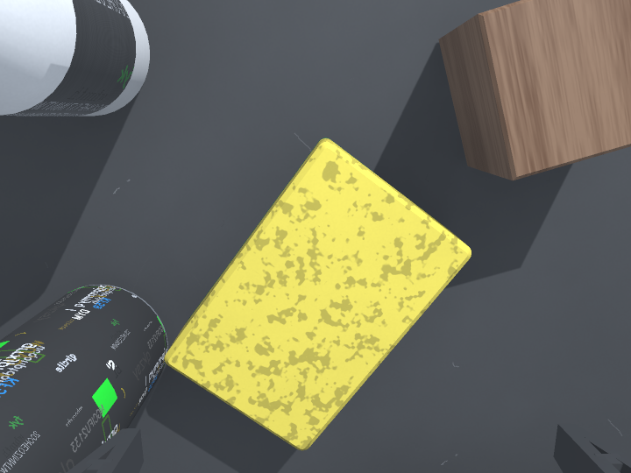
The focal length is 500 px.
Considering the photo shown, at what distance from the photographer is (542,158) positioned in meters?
0.149

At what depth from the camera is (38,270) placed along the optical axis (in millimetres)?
209

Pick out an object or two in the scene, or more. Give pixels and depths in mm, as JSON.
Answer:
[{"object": "cube", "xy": [541, 84], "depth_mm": 144}, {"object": "sponge", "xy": [316, 297], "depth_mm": 174}, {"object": "can", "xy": [76, 377], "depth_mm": 148}, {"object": "bottle", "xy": [70, 57], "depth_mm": 132}]

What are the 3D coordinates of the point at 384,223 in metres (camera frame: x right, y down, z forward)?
(0.023, -0.004, 0.168)

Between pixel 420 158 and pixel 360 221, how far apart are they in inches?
1.88

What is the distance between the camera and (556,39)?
0.463 feet

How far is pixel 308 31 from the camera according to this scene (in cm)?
18.7

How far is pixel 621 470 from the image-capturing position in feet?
0.371

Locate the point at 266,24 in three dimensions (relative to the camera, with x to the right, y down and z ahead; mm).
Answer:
(-18, -79, 186)

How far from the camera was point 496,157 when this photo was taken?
0.160 meters

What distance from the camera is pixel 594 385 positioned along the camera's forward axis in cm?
22.0

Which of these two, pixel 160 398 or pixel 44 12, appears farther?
pixel 160 398

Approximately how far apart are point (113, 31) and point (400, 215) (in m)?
0.108

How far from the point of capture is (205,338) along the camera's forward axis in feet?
0.582

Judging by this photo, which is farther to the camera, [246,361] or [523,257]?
[523,257]

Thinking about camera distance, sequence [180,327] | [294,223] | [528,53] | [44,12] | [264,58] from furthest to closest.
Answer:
1. [180,327]
2. [264,58]
3. [294,223]
4. [528,53]
5. [44,12]

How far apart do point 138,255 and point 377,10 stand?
135 mm

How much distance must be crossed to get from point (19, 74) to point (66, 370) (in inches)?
3.27
